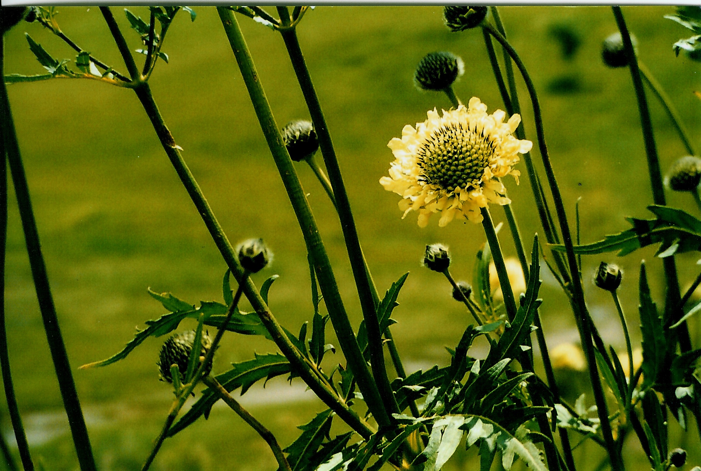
How far from the camera would you say the tall slender stem at column 237, row 268 is? Give it in metres. Answer: 0.322
Looking at this photo, what's the depth of the serrated green leaf at column 650, row 333? Give it in metres. Answer: 0.348
Distance, the hairy stem at column 304, row 220 to the flower center disc at column 455, row 157? Give it in metres. Answer: 0.074
At what distance from the camera does the hairy stem at column 304, row 220 appear? Give it in metres. Answer: 0.327
Checking: how far is the flower center disc at column 455, row 157 from my camera right now? Give it in metres. Answer: 0.364
In this image, is the round unopened bud at column 181, row 354 over 0.64 m away from the camera? Answer: no
The point at column 405, row 186 — depth? Give it in metres. Answer: 0.371
distance camera the point at column 474, row 147
Give it in metres. Answer: 0.361
